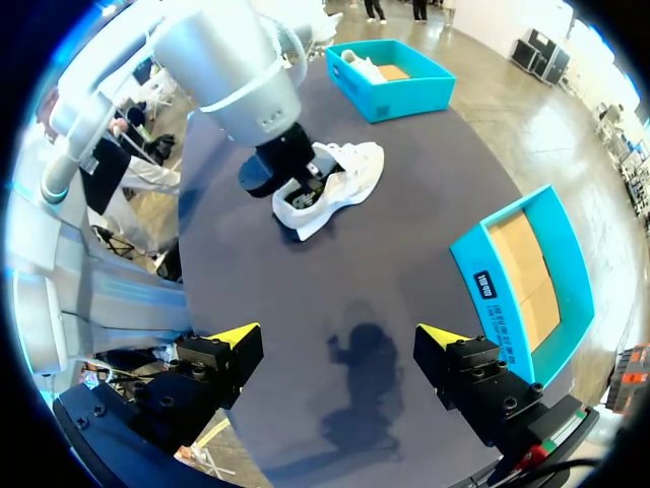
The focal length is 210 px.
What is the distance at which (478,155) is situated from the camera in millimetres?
492

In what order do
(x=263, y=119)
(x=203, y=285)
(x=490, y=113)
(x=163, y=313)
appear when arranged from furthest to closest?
(x=490, y=113)
(x=163, y=313)
(x=203, y=285)
(x=263, y=119)

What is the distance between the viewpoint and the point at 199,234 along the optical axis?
0.49 metres

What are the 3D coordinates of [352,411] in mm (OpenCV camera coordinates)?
(28, 335, 353)

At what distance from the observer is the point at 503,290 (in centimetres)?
27.9

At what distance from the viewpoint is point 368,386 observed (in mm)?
366

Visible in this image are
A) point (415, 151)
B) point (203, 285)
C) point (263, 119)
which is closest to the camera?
point (263, 119)

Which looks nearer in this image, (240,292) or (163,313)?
(240,292)

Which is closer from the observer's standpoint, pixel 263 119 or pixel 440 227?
pixel 263 119

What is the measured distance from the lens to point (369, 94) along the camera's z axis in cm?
44.6

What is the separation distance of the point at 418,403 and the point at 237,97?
56.8 cm

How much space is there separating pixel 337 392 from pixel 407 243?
34.8 cm

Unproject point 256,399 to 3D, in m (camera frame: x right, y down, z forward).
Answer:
(-0.187, 0.336, 0.370)

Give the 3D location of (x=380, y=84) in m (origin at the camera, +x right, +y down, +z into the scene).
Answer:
(0.102, -0.412, 0.410)

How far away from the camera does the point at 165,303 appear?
609 millimetres

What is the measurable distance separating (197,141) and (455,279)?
948mm

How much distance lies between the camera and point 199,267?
46.5 centimetres

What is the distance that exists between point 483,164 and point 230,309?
77.6 cm

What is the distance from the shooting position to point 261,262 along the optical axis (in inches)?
17.92

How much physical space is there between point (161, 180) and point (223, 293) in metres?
1.27

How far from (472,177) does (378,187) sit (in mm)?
273

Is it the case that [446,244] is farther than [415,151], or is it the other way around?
[415,151]

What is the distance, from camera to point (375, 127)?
53.7 cm
